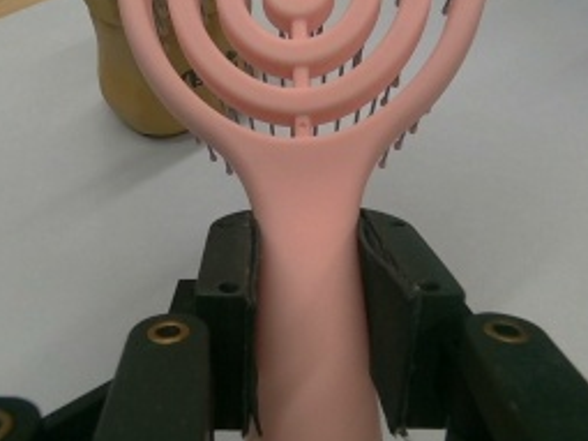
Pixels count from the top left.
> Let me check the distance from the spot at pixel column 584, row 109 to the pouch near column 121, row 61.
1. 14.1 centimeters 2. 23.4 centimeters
2
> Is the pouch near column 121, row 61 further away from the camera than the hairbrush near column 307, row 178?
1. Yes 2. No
1
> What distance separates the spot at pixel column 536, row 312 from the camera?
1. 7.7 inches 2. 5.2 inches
1
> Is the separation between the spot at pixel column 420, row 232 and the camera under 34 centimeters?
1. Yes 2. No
1
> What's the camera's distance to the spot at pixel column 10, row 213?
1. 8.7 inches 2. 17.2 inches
1
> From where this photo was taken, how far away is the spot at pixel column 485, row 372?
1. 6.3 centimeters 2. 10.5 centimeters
1
